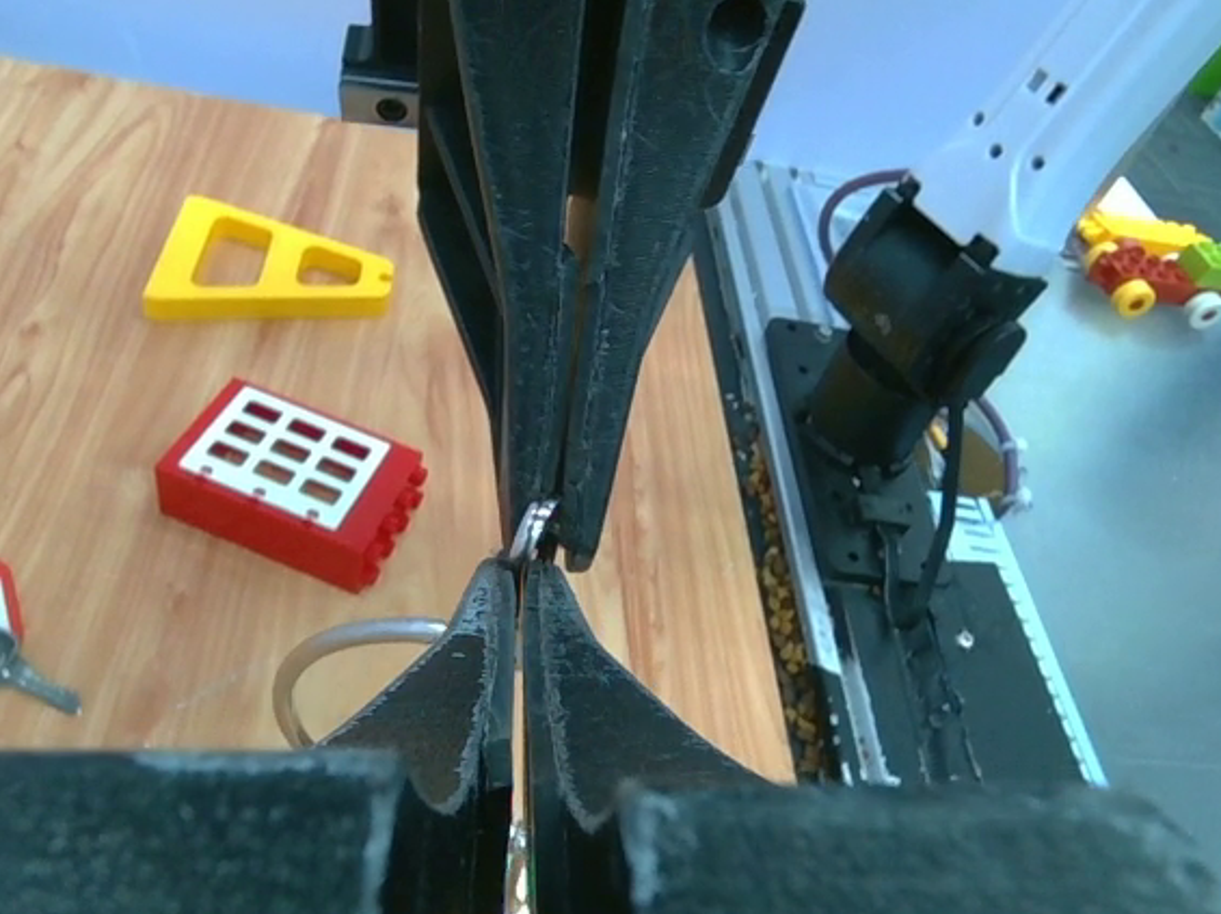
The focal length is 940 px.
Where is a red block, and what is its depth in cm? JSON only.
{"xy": [282, 478], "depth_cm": 39.6}
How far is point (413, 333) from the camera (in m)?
0.524
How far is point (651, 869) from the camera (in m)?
0.034
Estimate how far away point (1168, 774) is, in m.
0.427
